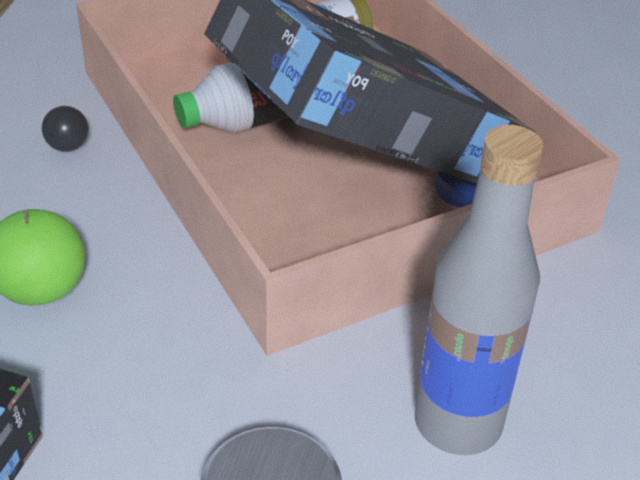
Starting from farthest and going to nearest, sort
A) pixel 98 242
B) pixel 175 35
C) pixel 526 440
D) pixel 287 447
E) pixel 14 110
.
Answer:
pixel 175 35 > pixel 14 110 > pixel 98 242 > pixel 526 440 > pixel 287 447

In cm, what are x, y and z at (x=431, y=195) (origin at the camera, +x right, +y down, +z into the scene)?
(9.3, -3.7, 85.0)

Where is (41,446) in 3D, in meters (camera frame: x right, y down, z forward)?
(-0.180, 0.133, 0.655)

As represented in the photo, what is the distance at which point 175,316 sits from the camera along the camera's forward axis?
743mm

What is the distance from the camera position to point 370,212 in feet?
2.73

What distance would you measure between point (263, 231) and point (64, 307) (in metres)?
0.17

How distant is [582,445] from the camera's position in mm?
669

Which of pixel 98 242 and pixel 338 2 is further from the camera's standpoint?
pixel 338 2

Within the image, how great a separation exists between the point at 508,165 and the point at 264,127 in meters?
0.43

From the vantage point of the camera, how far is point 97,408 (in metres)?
0.68

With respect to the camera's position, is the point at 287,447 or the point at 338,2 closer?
the point at 287,447

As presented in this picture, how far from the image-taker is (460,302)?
0.57 metres

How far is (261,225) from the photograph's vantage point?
816 mm

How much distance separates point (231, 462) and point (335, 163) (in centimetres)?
34.2

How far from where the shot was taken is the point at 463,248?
56.5 cm

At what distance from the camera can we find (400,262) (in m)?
0.72

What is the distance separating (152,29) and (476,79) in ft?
1.03
